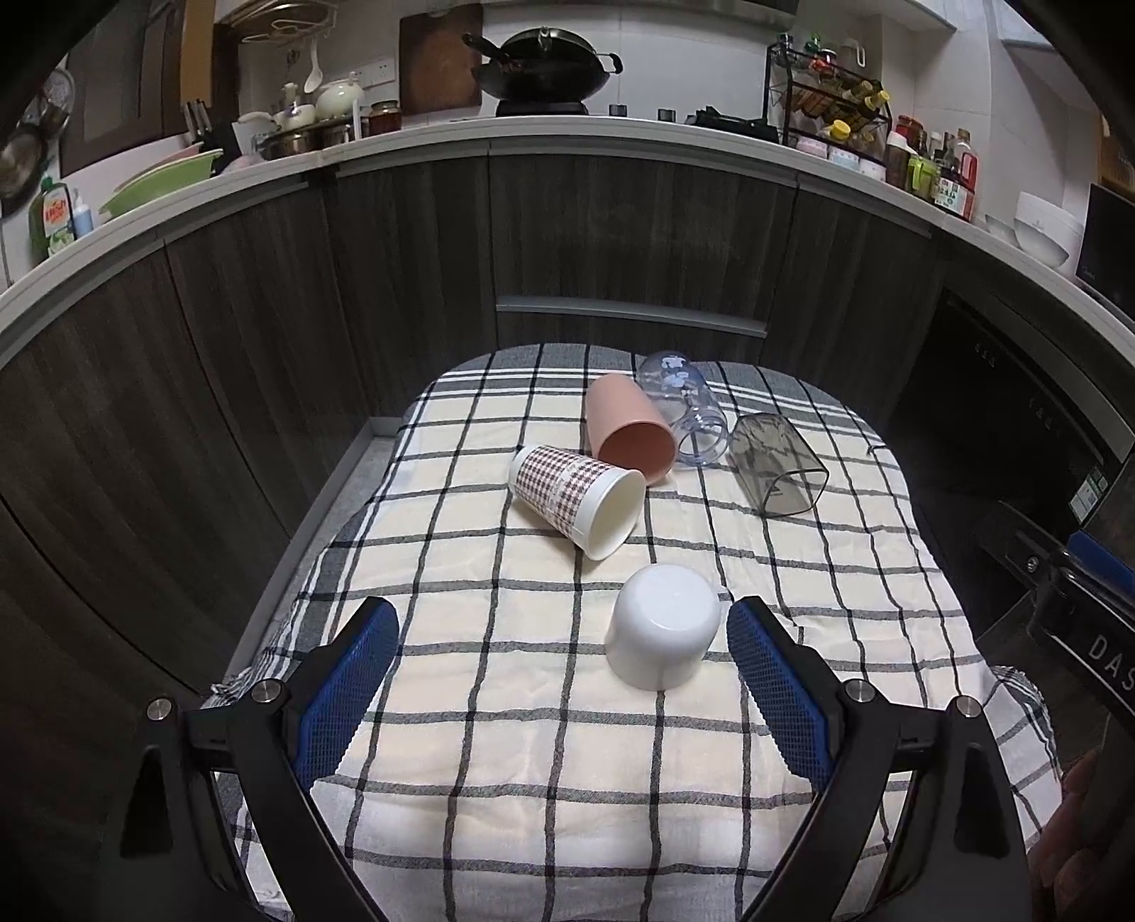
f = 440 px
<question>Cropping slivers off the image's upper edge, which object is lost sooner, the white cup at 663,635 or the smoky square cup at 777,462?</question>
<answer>the smoky square cup</answer>
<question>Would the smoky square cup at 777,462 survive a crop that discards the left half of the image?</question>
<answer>yes</answer>
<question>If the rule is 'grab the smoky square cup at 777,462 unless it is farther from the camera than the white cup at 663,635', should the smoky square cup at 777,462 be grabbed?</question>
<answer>no</answer>
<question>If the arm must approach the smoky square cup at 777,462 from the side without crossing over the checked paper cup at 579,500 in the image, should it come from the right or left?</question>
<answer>right</answer>
